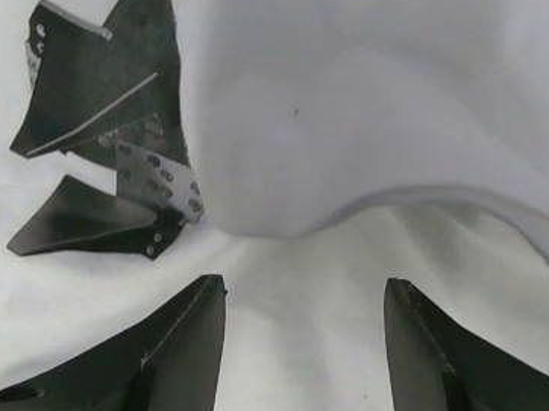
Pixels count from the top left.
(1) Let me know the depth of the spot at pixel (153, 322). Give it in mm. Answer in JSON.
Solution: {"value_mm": 110}
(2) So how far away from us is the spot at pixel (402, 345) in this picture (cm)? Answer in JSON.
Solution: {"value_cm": 11.9}
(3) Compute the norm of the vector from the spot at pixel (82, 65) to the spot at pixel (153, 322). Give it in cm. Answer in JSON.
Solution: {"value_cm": 8.9}
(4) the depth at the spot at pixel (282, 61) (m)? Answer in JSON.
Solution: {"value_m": 0.143}
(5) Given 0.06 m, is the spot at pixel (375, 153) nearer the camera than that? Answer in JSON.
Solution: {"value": false}
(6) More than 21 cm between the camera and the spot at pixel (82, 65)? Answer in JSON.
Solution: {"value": false}
